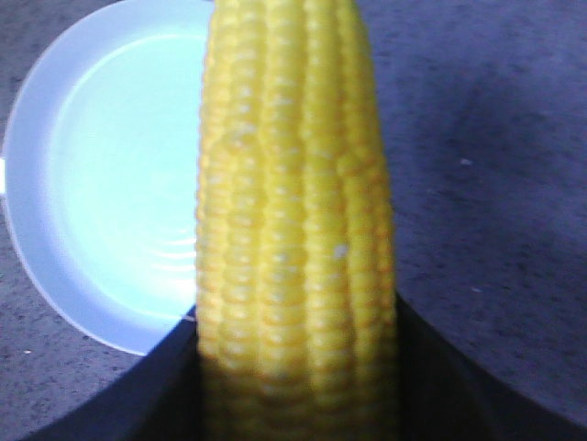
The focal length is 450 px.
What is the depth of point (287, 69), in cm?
8.8
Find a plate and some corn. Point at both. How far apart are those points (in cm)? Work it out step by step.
Plate: pixel (101, 193), depth ≈ 25.5 cm
Corn: pixel (293, 230), depth ≈ 8.4 cm
Difference in the image plane ≈ 10.8 cm
Depth difference = 25.5 - 8.4 = 17.1 cm
Total distance = √(difference in the image plane² + depth difference²) = √(10.8² + 17.1²) = 20.2 cm
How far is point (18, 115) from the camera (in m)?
0.25
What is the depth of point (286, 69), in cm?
8.8
